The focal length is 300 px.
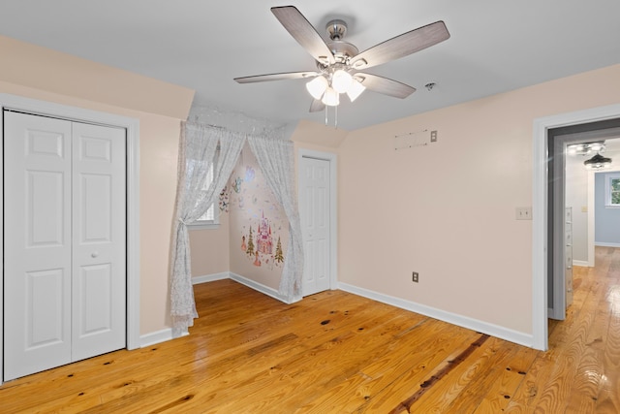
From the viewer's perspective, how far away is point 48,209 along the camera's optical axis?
2.32 metres

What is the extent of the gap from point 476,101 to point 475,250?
1530mm

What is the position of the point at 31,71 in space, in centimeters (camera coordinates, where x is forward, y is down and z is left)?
(212, -97, 200)

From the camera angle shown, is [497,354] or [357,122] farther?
[357,122]

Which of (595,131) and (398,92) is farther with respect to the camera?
(595,131)

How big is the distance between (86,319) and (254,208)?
248 centimetres

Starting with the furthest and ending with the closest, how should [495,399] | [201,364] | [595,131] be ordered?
[595,131]
[201,364]
[495,399]

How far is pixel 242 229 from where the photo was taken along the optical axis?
4.88 metres

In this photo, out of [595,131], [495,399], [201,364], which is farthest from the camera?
[595,131]

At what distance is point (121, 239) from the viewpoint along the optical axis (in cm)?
266

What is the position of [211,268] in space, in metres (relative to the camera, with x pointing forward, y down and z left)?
(5.03, 1.04, 1.67)

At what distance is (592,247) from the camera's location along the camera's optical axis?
19.5ft

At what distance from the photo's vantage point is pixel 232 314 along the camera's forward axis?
3.51m

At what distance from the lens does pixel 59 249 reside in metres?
2.37

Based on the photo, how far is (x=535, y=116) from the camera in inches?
105

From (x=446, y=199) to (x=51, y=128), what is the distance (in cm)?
369

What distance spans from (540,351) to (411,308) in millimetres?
1263

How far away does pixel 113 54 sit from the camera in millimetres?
2115

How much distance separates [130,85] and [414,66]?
231 cm

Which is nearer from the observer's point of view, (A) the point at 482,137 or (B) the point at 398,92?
(B) the point at 398,92

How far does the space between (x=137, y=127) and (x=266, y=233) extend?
7.24ft

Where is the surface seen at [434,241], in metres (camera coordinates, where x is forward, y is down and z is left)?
(3.39, 0.40, -1.42)

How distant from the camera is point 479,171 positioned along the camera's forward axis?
3029 millimetres
